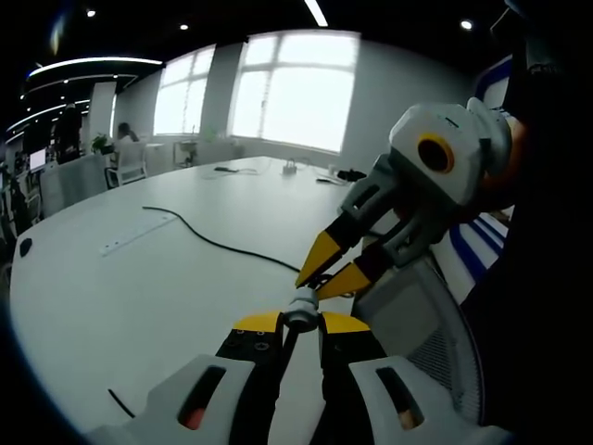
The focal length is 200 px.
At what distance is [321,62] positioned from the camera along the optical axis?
2.035 meters

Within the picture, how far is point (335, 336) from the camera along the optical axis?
0.258 ft

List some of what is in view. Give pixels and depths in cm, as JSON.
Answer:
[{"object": "gland", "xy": [302, 311], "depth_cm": 10.5}]

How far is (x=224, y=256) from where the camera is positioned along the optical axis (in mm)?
450

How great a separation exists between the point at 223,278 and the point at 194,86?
13.800 feet

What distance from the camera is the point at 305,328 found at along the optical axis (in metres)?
0.103

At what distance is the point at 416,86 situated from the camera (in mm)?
1693

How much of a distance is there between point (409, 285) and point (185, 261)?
0.465 m

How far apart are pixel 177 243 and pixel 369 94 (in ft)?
8.517

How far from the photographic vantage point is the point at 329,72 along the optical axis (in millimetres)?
2067

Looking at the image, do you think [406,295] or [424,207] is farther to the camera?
[406,295]

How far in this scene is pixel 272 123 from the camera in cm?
263.4

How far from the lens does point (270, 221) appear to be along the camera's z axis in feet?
2.186

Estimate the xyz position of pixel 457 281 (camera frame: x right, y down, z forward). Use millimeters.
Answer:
(1585, 567, 1443)

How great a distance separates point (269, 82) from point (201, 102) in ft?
4.803

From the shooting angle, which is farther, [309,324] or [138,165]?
[138,165]

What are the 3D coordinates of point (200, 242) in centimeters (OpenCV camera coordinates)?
(-26.6, 4.7, 47.9)
